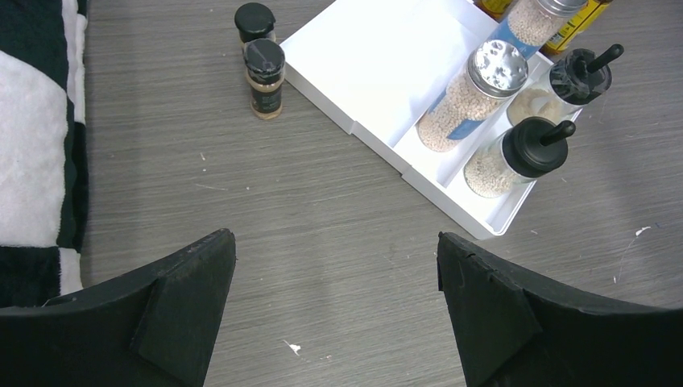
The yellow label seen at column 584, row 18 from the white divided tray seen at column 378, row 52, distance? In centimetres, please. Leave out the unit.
27.2
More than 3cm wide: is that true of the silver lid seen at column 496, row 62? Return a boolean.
true
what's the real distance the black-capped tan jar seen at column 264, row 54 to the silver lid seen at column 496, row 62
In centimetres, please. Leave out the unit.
22.4
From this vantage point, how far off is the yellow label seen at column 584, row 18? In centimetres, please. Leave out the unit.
45.3
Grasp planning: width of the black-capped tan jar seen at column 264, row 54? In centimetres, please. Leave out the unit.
3.7
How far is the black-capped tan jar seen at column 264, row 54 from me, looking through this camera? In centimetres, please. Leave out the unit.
34.5
